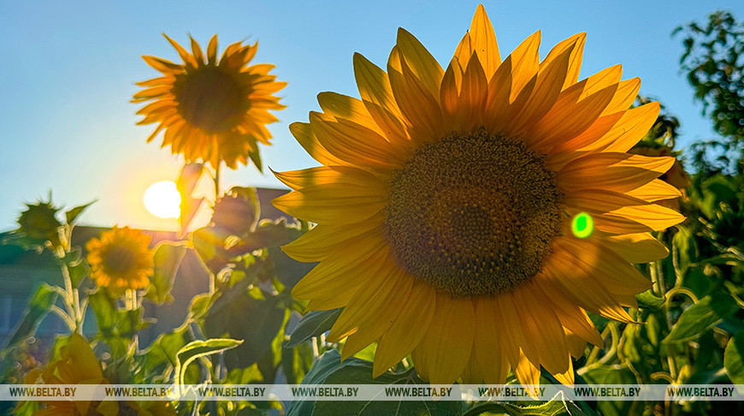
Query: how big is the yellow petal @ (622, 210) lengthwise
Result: Approximately 6.8 centimetres.
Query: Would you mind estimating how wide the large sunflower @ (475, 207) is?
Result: 23.6 centimetres or so.
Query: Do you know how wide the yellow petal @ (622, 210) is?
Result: Just about 2.2 centimetres.
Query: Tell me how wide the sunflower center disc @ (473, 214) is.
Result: About 9.9 centimetres, judging by the image.
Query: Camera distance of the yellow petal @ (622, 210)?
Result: 37.7 centimetres, roughly.
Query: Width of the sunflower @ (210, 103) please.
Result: Just about 17.2 centimetres.
